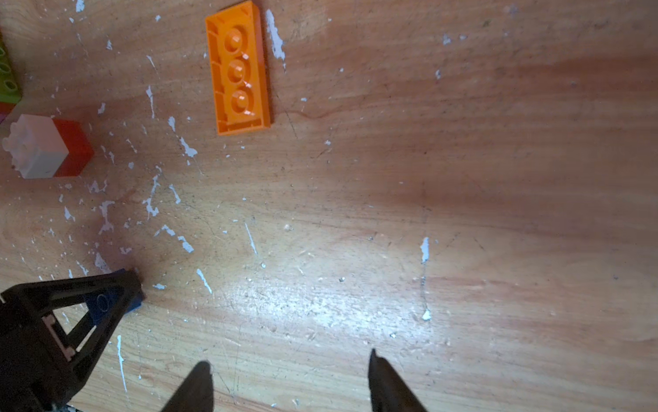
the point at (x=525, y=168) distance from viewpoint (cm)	14.7
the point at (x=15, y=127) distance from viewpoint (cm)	18.5
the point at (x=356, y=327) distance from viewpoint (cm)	17.7
